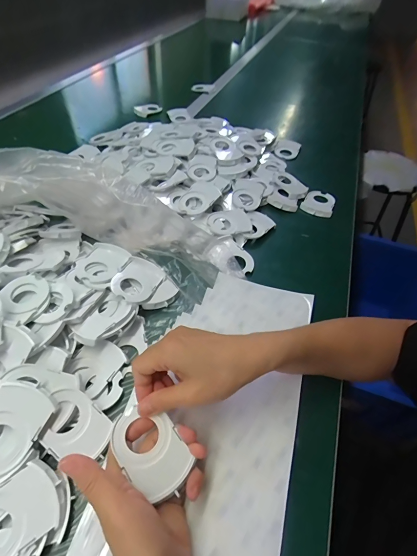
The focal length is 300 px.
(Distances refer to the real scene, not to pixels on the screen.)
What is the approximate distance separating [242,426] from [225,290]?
0.560 feet

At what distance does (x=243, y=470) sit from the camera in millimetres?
289

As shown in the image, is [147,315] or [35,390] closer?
[35,390]

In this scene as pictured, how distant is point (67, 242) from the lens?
450 mm

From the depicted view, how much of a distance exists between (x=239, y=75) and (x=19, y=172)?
132.3cm

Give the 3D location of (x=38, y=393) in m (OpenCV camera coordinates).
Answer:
(-0.167, 0.114, 0.294)

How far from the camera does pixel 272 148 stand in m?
0.71

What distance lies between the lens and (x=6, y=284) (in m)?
0.37

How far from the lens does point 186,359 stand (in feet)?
0.85

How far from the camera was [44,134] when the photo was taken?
220.4 centimetres

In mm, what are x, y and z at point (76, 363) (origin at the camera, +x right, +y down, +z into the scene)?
(-154, 100, 349)

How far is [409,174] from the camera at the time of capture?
1180 millimetres

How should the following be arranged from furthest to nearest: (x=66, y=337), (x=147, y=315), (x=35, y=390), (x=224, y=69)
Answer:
(x=224, y=69)
(x=147, y=315)
(x=66, y=337)
(x=35, y=390)

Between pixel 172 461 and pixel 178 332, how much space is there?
0.13 meters

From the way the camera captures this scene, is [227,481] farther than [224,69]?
No

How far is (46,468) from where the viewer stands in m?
0.28

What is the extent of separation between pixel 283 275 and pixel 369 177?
3.426ft

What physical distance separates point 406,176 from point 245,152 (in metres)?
0.90

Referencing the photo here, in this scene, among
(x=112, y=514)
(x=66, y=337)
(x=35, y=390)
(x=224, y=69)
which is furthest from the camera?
(x=224, y=69)

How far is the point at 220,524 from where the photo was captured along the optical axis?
0.27m

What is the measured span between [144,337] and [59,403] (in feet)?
0.39

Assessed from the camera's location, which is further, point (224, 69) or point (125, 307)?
point (224, 69)

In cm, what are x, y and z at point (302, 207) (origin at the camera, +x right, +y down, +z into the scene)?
(17.7, -13.4, 56.6)
